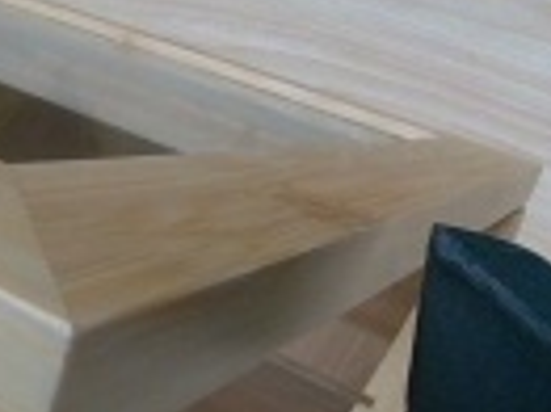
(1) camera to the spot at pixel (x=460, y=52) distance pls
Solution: 441 mm
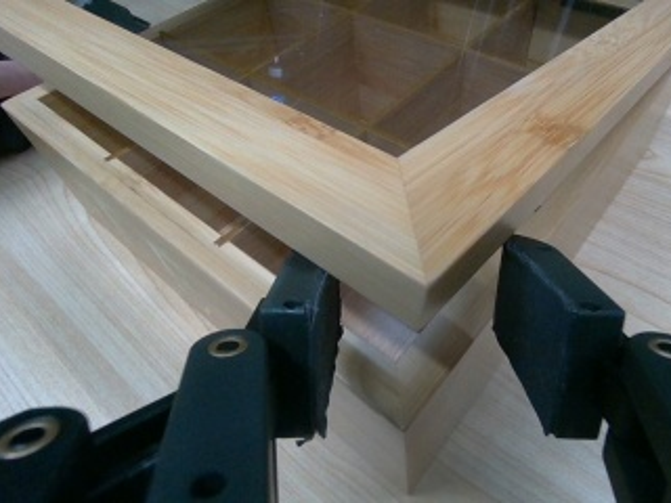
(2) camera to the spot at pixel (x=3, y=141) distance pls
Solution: 308 mm
